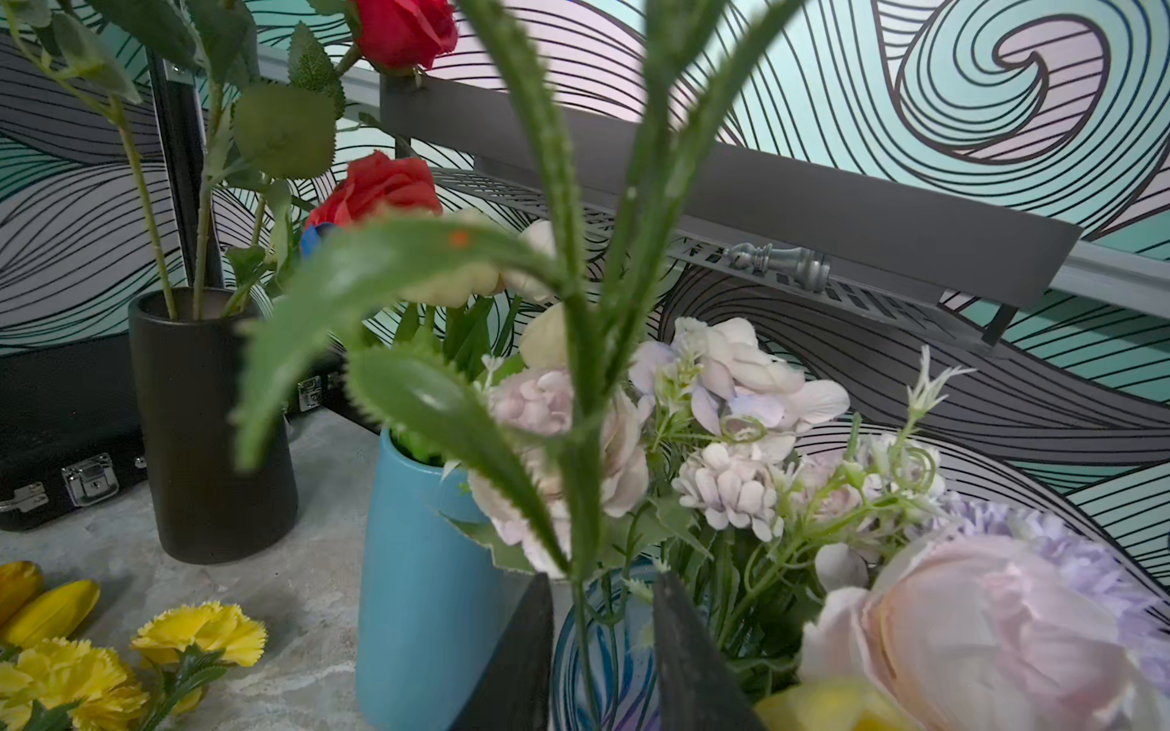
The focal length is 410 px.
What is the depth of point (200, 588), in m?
0.34
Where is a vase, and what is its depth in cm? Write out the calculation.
Location: (432, 617)
Opposite edges: (362, 578), (503, 590)
Size in the image = √((503 − 362)² + (590 − 578)²) = 142 px
True size ≈ 9.1 cm
Depth = focal length × true size / size in the image = 410 × 9.1 / 142 = 26.3 cm
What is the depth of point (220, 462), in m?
0.34
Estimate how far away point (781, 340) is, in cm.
38.3
